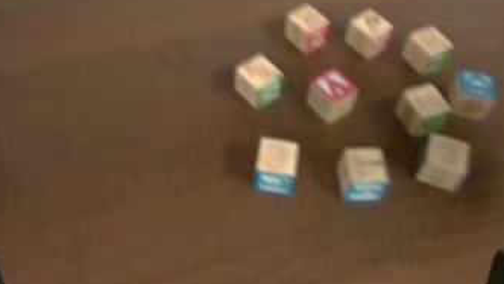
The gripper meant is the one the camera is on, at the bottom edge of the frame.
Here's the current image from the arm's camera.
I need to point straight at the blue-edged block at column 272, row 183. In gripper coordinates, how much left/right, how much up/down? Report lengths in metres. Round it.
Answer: right by 0.02, down by 0.15
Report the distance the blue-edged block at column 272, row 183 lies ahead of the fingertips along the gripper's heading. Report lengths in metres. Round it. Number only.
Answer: 0.25
